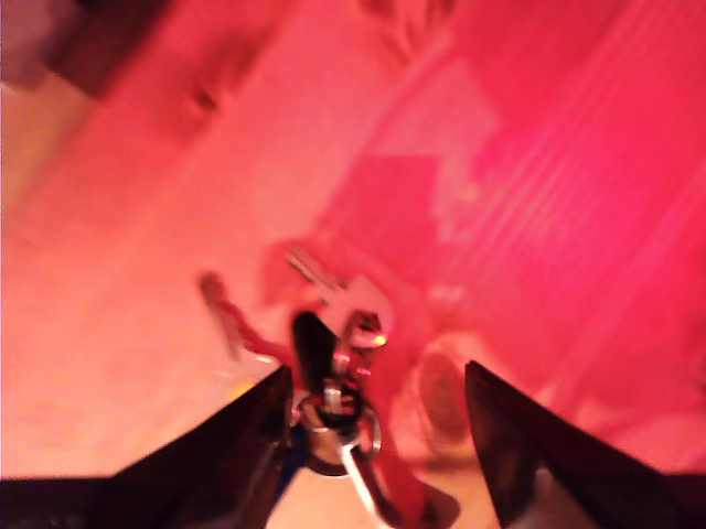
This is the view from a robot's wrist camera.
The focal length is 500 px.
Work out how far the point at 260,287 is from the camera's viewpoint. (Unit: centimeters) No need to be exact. Around 15 cm
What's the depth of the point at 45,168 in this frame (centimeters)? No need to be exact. Around 16 cm
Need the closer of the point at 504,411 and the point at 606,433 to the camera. The point at 504,411
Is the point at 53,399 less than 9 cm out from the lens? No
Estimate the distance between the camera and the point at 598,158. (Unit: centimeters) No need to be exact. Around 15 cm
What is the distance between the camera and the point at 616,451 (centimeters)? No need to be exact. Around 9 cm
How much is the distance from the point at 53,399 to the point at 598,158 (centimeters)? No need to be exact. Around 18 cm
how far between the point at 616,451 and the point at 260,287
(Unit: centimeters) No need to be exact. Around 10 cm
